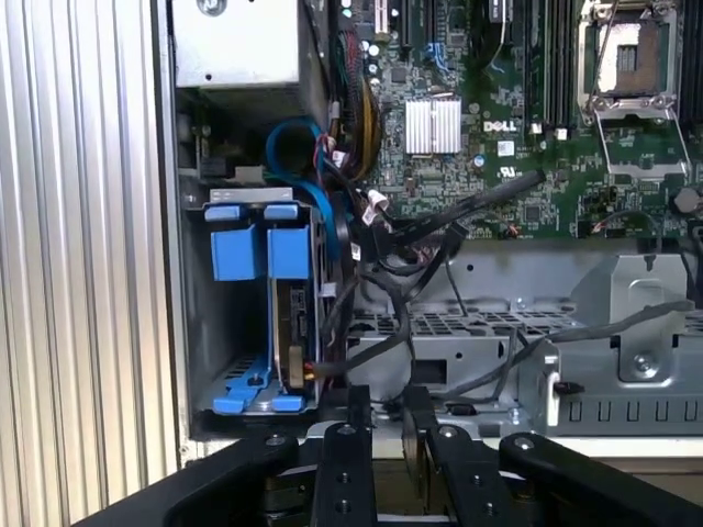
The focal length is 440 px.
1. Judging from the image, how far is pixel x=348, y=158 from pixel x=237, y=267? In cm, please. Return JSON.
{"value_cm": 11.7}
2. From the camera, how far is pixel x=328, y=366? In cm, please. Return JSON.
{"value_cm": 23.0}
3. So how far is pixel x=568, y=112 from the disk at pixel x=293, y=323? In cm, please. Return JSON.
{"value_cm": 27.2}
4. How far off is pixel x=560, y=80 from pixel x=328, y=366? In cm, please. Return JSON.
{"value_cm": 28.6}
5. depth check: the disk at pixel x=293, y=323 vs pixel x=348, y=158, which is farther
Return JSON.
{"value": "pixel x=348, y=158"}
6. Tell me the distance from the viewpoint to pixel x=237, y=267. In cm, please. Return JSON.
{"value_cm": 23.0}
7. what depth is pixel x=234, y=38 at
In cm, please. Return JSON.
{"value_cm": 21.1}
